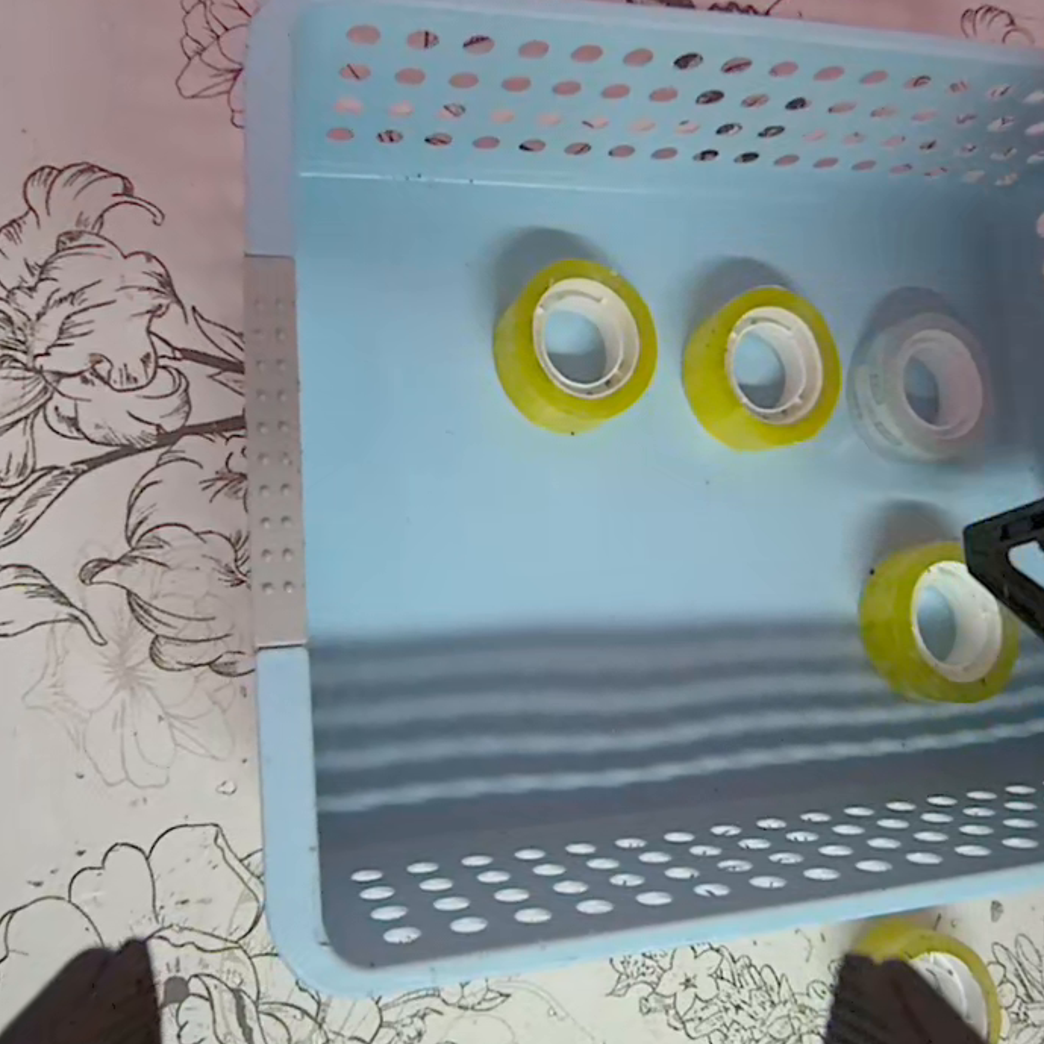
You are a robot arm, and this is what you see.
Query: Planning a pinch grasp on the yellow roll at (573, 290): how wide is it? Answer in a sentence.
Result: A gripper closing on the yellow roll at (573, 290) needs an opening of about 4.7 cm.
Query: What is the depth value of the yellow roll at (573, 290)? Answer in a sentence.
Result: The yellow roll at (573, 290) appears at a camera distance of 31.7 cm.
